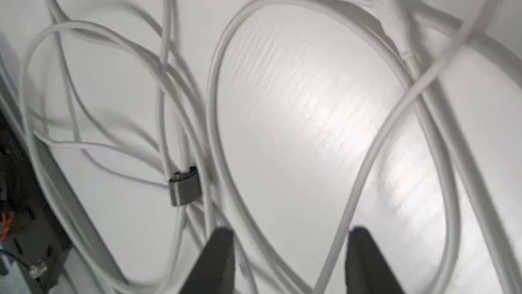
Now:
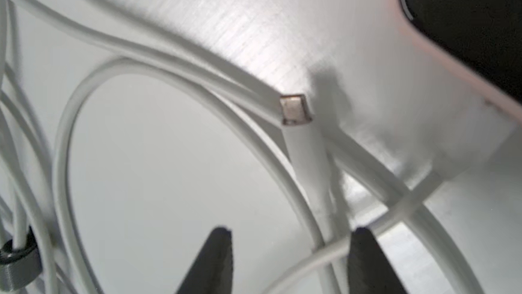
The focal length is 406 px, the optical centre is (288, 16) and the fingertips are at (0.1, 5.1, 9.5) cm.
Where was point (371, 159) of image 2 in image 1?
[441, 12]
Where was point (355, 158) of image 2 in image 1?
[428, 13]
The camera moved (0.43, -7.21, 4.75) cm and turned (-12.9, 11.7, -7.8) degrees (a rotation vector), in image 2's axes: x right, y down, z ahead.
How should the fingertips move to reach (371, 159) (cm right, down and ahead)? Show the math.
Same point in image 1: (441, 12)
Lens distortion: small
Without the rotation = (441, 12) rotated by (12.9, -11.7, 7.8) degrees = (359, -64)
Shift in y = -64 - 159 = -223 px
Pixels from centre = -64 - 16 = -80 px
Depth = (focal length · move down - pixels from centre · move ahead) / shift = (406 · (-7.21) - (-80) · 4.75) / (-223) = (-2927.26 - (-380)) / (-223) = -2547.26 / (-223) = 11.4 cm
Right of the camera ≈ 2.3 cm
Down from the camera ≈ 3.7 cm
Offset = (right, down, depth) - fingertips = (2.3, 3.7, 11.4) - (0.1, 5.1, 9.5) = (2.2, -1.4, 1.9) cm
Would closing now pinch that exact spot? no
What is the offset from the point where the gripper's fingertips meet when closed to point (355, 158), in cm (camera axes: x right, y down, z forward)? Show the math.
Same point in image 1: (428, 13)
Lens distortion: small
Without the rotation = (428, 13) rotated by (12.9, -11.7, 7.8) degrees = (347, -65)
Shift in y = -65 - 158 = -223 px
Pixels from centre = -65 - 16 = -81 px
Depth = (focal length · move down - pixels from centre · move ahead) / shift = (406 · (-7.21) - (-81) · 4.75) / (-223) = (-2927.26 - (-384.75)) / (-223) = -2542.51 / (-223) = 11.4 cm
Right of the camera ≈ 1.9 cm
Down from the camera ≈ 3.7 cm
Offset = (right, down, depth) - fingertips = (1.9, 3.7, 11.4) - (0.1, 5.1, 9.5) = (1.8, -1.4, 1.9) cm
Would closing now pinch that exact spot? no
